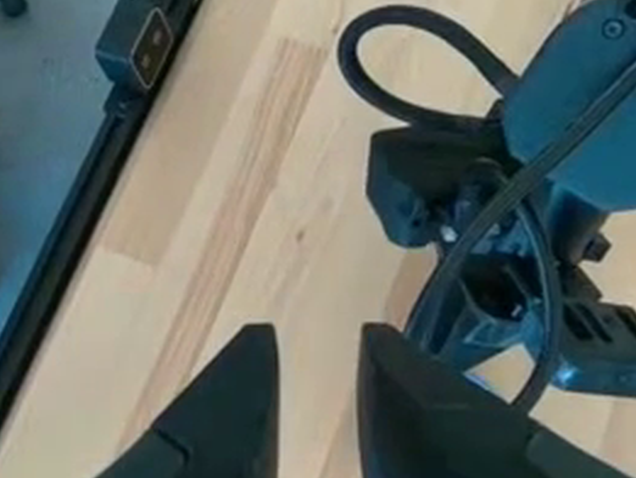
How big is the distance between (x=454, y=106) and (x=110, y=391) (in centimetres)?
28.6

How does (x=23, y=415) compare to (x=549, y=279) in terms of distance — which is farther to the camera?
(x=23, y=415)

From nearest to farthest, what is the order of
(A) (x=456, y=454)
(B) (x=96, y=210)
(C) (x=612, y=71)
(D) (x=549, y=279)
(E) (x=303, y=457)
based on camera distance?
(A) (x=456, y=454) < (C) (x=612, y=71) < (D) (x=549, y=279) < (E) (x=303, y=457) < (B) (x=96, y=210)

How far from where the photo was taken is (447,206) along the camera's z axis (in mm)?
332

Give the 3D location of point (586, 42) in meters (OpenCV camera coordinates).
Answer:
(0.084, -0.062, 0.258)

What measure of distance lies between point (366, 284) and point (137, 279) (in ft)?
0.475

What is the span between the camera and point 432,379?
86 millimetres

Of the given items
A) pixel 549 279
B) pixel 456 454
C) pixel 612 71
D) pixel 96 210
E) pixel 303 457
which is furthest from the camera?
pixel 96 210

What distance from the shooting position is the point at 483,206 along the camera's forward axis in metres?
0.303

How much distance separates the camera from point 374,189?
13.48 inches

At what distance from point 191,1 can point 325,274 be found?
214mm

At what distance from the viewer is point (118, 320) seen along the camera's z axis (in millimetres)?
492

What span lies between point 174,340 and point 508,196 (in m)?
0.270

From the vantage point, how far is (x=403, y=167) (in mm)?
333

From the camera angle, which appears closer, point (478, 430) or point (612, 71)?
point (478, 430)

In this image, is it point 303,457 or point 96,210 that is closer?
point 303,457

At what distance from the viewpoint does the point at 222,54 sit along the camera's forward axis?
1.758 feet

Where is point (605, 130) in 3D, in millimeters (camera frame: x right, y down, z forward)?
(91, -35, 264)

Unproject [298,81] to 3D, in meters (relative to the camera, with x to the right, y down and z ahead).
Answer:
(-0.014, -0.106, 0.531)

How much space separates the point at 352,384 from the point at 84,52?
1.100 meters

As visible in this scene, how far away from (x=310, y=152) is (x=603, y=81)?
0.276m

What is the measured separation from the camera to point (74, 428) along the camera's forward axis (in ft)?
1.561

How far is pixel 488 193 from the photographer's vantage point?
32.3 centimetres
